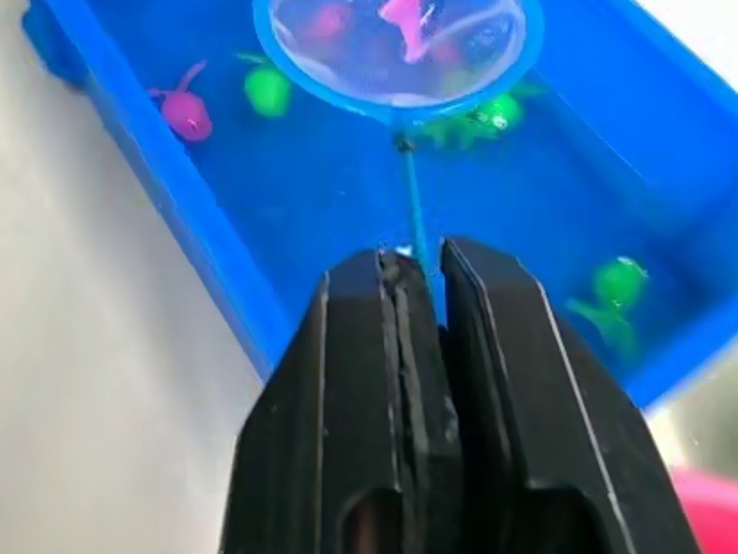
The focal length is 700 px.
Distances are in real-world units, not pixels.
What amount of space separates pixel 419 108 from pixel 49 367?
0.520ft

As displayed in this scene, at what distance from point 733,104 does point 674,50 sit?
0.029 meters

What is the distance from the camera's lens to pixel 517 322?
69mm

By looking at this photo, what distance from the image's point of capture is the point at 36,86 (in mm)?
296

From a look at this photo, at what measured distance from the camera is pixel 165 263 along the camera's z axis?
0.262 metres

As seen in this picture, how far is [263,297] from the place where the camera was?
19.0 centimetres

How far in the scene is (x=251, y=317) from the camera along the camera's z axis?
0.614 feet

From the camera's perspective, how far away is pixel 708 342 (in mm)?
202

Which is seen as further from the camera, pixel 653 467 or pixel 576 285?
pixel 576 285

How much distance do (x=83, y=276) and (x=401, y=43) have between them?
149 mm

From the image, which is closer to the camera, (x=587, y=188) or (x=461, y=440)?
(x=461, y=440)

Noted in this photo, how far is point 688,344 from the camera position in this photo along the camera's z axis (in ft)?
0.662

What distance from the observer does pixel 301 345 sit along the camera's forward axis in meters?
0.069

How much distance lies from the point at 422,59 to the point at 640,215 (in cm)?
13.7

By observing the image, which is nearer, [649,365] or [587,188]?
[649,365]

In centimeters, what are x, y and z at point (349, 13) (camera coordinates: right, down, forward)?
(-0.5, -6.4, 16.6)

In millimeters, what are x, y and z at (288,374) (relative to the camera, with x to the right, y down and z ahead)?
(-8, 9, 67)

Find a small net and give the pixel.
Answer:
(395, 11)
